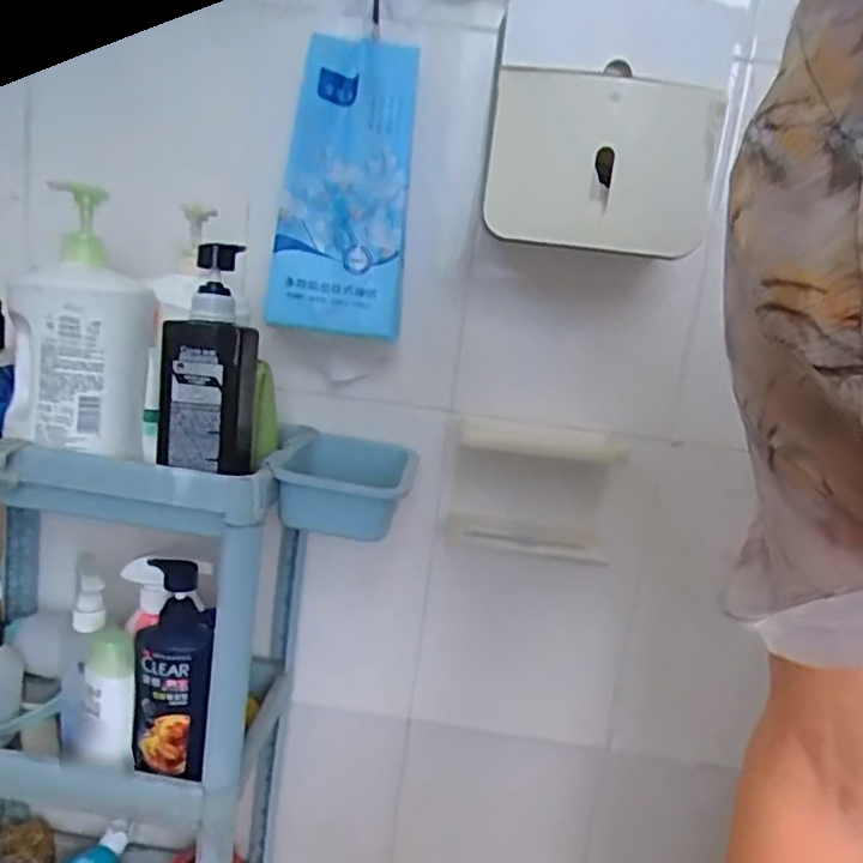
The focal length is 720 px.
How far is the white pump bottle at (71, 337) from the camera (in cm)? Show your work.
Edges: (95, 186), (66, 448)
Actual size ≈ 23.7 cm
Size in pixels = √((95 − 66)² + (448 − 186)²) = 264 px
Depth = focal length × actual size ÷ size in pixels = 720 × 23.7 ÷ 264 = 64.6 cm
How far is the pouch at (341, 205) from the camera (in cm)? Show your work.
Edges: (368, 38), (329, 333)
Actual size ≈ 30.1 cm
Size in pixels = √((368 − 329)² + (333 − 38)²) = 298 px
Depth = focal length × actual size ÷ size in pixels = 720 × 30.1 ÷ 298 = 72.7 cm
